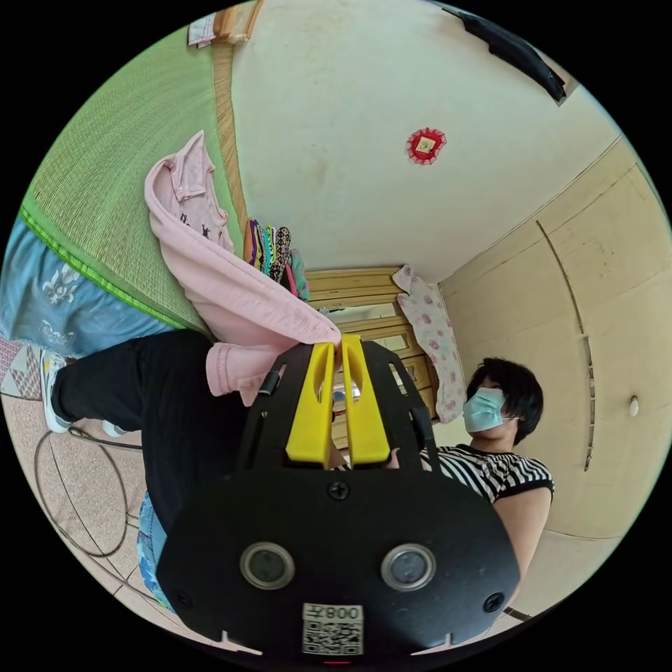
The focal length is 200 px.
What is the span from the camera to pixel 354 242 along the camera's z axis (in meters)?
1.609

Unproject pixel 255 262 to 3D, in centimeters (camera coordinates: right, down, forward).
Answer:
(-43.8, -42.0, 93.7)

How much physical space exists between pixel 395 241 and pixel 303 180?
42.34 inches

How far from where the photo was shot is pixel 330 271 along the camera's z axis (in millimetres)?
1925

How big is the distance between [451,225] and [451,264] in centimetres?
92.4

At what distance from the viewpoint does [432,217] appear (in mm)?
1375

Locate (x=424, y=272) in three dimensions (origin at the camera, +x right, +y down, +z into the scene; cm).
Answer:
(114.5, -93.1, 241.6)

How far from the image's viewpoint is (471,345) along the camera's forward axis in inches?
92.37

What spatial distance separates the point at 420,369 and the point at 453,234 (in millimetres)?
1449

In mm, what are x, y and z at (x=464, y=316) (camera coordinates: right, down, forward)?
(1741, -353, 2415)

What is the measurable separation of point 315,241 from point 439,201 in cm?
105.3

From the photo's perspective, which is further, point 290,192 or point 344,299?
point 344,299

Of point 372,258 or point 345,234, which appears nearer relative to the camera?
point 345,234

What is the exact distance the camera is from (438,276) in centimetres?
257.5

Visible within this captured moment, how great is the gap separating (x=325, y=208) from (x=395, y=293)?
3.906ft

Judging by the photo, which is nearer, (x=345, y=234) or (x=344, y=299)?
(x=345, y=234)

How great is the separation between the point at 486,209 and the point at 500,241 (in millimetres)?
746

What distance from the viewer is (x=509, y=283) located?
1.712 m

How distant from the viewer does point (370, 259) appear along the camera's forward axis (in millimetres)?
1929

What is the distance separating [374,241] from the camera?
5.414 ft

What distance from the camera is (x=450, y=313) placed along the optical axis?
2648 millimetres

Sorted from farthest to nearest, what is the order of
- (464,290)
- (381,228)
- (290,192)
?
(464,290) → (381,228) → (290,192)

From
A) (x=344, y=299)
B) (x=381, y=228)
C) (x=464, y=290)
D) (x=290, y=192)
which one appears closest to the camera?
(x=290, y=192)
